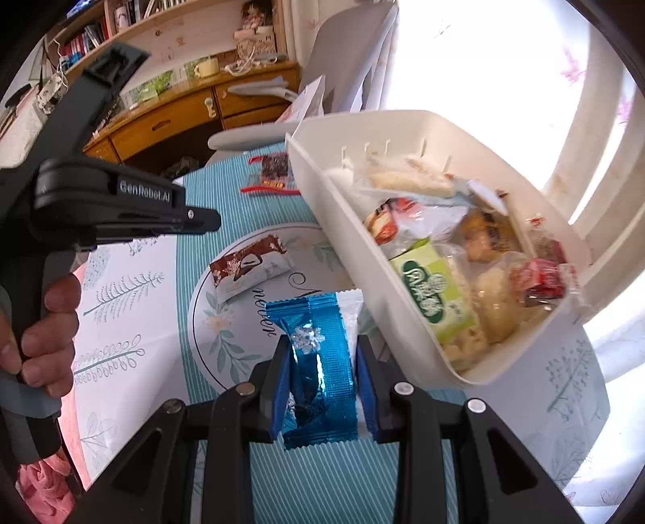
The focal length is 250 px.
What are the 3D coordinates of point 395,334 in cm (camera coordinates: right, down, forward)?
(5.0, 3.9, 16.2)

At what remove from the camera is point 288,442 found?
0.097m

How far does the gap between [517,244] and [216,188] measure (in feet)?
1.341

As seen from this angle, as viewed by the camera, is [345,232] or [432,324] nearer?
[432,324]

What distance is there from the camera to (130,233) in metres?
0.136

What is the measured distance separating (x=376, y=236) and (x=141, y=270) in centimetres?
29.2

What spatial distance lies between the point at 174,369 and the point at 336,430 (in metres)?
0.181

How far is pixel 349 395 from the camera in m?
0.103

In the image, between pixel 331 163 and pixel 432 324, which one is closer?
pixel 432 324

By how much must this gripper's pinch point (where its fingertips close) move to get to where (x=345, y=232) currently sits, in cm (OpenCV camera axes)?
(1.6, -7.1, 5.3)

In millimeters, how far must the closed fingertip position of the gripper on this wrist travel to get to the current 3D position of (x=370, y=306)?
82

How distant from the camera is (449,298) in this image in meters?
0.149

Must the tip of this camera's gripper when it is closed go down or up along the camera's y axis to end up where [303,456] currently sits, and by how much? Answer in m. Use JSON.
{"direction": "down", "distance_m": 0.107}

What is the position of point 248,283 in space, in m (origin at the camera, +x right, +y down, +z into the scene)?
(-0.075, 0.006, 0.242)

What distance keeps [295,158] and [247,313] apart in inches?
6.58

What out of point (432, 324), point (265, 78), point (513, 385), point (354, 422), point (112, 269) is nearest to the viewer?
point (354, 422)

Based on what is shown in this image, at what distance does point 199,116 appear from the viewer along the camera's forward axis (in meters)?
0.744

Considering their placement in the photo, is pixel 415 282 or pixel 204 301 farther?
pixel 204 301

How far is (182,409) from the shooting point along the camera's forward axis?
0.063m

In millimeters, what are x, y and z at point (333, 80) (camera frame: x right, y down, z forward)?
(28, -506, 480)

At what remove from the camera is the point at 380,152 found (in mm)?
328

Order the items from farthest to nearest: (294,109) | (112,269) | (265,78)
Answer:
(265,78) → (294,109) → (112,269)

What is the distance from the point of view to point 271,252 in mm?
249

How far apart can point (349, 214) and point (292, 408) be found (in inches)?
4.88

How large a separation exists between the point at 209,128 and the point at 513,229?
129.0 centimetres

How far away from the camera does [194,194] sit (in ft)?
1.090

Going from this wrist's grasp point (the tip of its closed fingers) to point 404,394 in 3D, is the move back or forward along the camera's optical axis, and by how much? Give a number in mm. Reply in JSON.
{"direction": "back", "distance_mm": 56}
